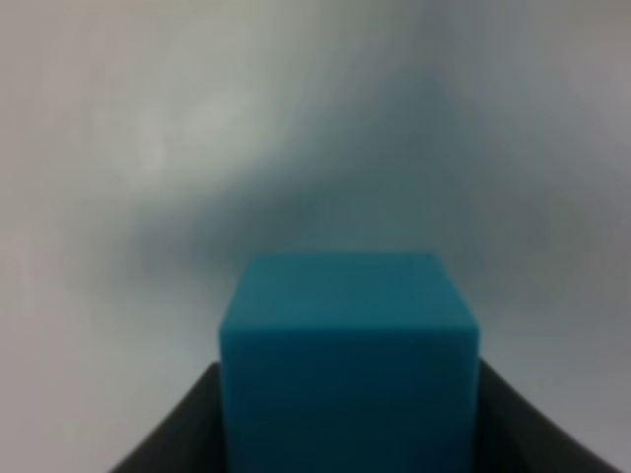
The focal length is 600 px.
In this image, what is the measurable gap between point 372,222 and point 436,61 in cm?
4.9

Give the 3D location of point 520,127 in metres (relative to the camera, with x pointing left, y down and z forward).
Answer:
(-0.058, -0.032, 0.174)

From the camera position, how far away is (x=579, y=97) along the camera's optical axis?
172 mm

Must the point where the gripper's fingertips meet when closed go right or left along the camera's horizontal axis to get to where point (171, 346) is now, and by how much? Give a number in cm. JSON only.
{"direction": "left", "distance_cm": 4.8}

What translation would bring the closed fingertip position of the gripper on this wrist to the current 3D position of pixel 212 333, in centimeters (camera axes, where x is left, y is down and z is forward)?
(3.5, 0.0, 6.7)

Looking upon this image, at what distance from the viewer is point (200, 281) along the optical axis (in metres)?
0.183

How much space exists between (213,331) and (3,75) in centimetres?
9.4

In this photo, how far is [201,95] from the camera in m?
0.170

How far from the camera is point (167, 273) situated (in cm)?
18.2

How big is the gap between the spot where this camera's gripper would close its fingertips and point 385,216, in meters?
0.073

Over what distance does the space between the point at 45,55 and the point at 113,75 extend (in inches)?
0.75

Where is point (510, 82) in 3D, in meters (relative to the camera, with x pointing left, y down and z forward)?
(-0.054, -0.044, 0.171)

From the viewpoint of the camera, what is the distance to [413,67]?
17.0cm

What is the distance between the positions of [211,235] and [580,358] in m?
0.121

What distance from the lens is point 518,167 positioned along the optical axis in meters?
0.176

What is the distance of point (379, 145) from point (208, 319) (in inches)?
2.92

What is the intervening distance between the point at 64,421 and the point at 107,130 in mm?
95

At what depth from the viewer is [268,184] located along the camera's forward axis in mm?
177

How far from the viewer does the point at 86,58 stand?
0.168 metres

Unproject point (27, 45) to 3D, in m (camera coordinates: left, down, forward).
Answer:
(0.080, -0.053, 0.167)

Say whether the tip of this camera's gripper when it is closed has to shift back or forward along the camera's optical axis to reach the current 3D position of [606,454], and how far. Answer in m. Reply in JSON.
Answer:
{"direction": "back", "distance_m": 0.039}

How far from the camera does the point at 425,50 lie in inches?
6.65
